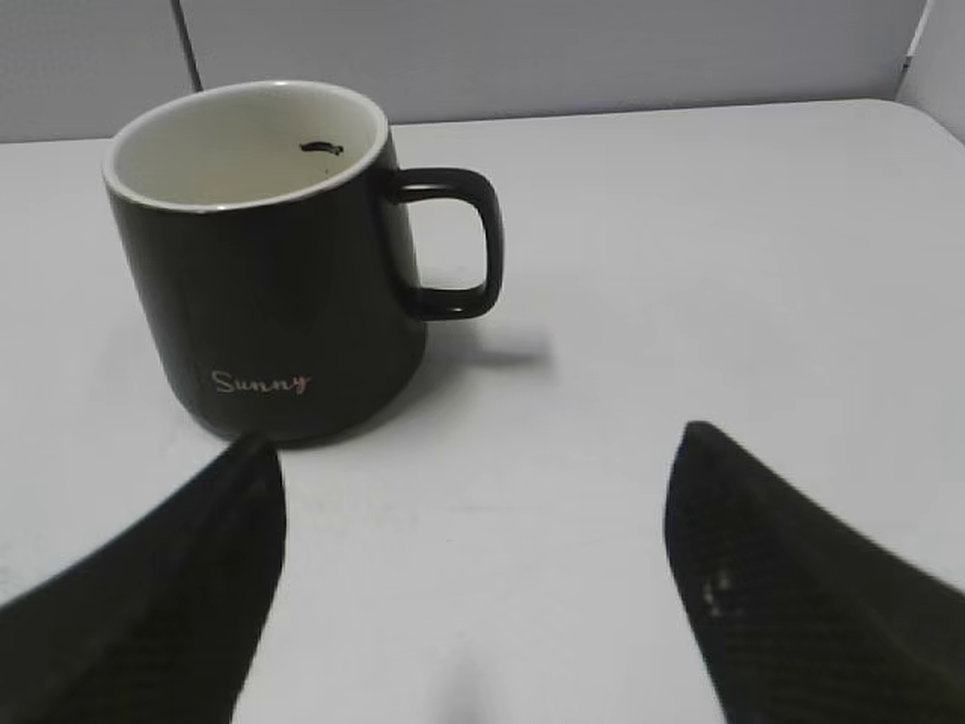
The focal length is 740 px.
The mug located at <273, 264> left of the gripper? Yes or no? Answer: Yes.
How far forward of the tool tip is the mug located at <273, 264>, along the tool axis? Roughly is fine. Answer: 0.09 m.
